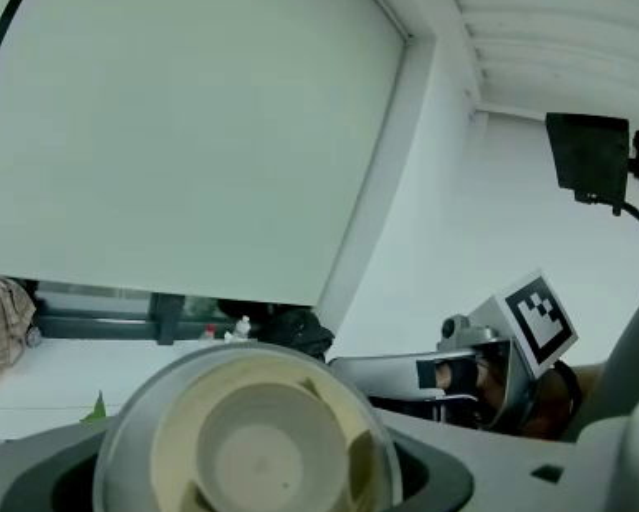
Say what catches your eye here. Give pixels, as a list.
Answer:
- container (255, 468)

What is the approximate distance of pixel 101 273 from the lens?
2.139ft

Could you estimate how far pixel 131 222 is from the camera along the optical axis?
70.0 centimetres

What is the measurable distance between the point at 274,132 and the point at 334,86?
1.479 ft

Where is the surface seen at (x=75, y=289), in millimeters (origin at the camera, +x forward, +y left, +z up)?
(780, 1107, -126)

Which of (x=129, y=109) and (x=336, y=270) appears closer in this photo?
(x=129, y=109)

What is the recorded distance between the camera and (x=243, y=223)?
3.407 ft

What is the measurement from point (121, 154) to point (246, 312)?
1050 mm

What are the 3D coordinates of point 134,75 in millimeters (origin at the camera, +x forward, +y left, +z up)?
(580, 543, 624)

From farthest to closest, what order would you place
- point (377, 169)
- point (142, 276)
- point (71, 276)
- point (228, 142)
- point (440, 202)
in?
point (440, 202)
point (377, 169)
point (228, 142)
point (142, 276)
point (71, 276)

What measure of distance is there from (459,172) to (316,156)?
1.44m

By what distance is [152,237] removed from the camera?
2.523 ft

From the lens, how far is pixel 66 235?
0.54 metres

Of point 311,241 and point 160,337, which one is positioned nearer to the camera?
point 160,337

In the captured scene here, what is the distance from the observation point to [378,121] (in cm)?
150.0

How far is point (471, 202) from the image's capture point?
7.008 ft

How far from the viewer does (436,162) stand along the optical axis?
1.72m

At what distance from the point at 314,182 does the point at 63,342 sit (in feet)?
4.48
